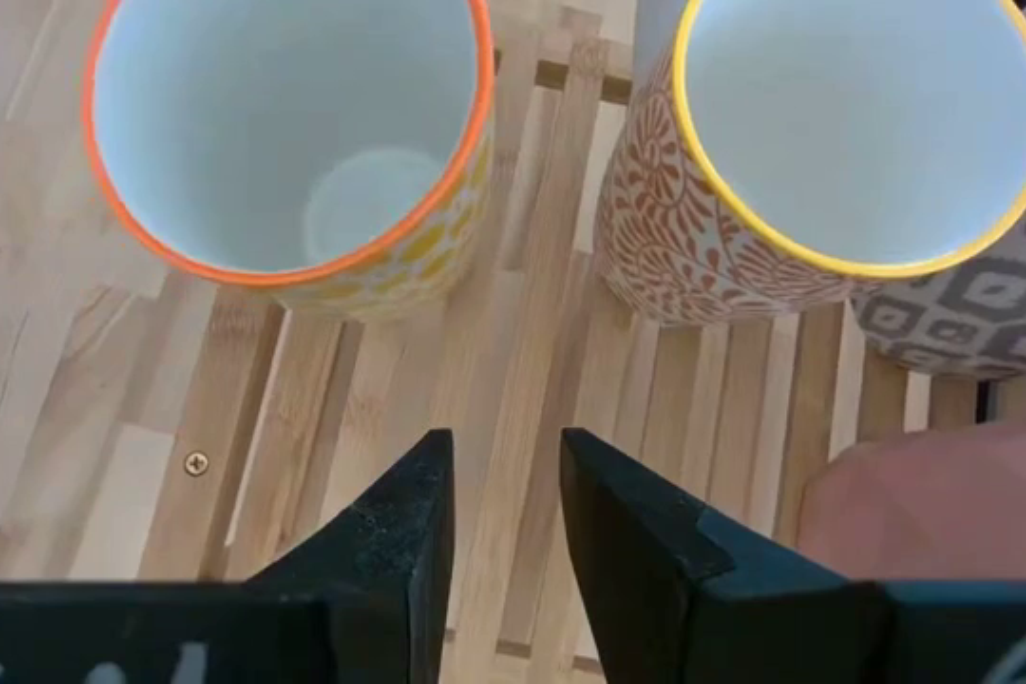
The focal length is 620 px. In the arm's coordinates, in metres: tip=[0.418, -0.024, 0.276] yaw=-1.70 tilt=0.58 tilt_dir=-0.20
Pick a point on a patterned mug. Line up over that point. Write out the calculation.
Patterned mug: pixel (909, 154)
Going straight down, the gripper lands at: (466, 463)
Gap right in the picture: about 0.102 m
Gap up in the picture: about 0.073 m
Picture right, in the arm's axes = (cos(yaw), sin(yaw)) = (cos(-1.70), sin(-1.70)) = (-0.129, -0.992)
Picture up, in the arm's axes = (-sin(yaw), cos(yaw)) = (0.992, -0.129)
Move = gap right * picture right + gap up * picture up = 0.102 * (-0.129, -0.992) + 0.073 * (0.992, -0.129) = (0.059, -0.111) m
Goal = tip + move = (0.418, -0.024) + (0.059, -0.111) = (0.477, -0.135) m
Distance to move = sqrt(0.059^2 + (-0.111)^2) = 0.126 m
Lined up before moving (within 0.02 m)? 0.126 >= 0.02, so no
